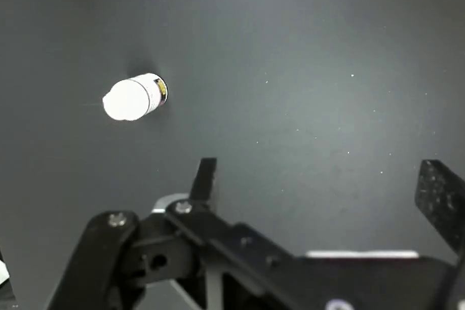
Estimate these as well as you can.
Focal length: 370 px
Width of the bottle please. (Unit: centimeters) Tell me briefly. 5.6 centimeters
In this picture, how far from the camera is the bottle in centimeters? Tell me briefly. Depth: 51.2 centimeters.
